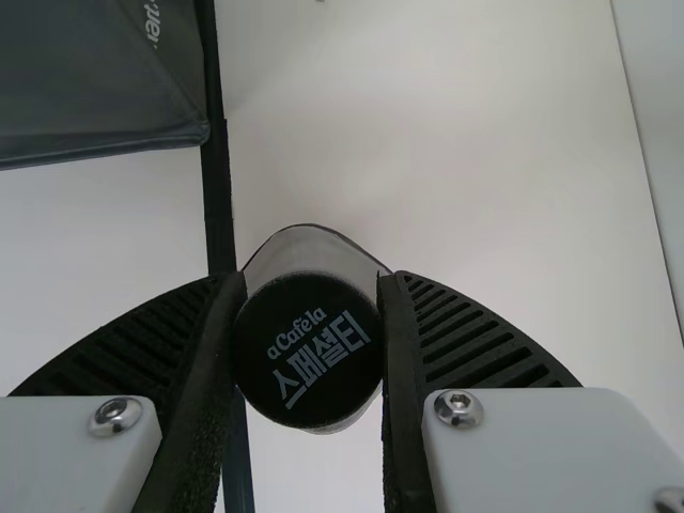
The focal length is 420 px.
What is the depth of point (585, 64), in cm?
31.7
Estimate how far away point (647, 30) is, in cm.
29.7
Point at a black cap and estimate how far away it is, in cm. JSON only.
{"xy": [307, 350], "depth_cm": 10.0}
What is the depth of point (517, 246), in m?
0.294
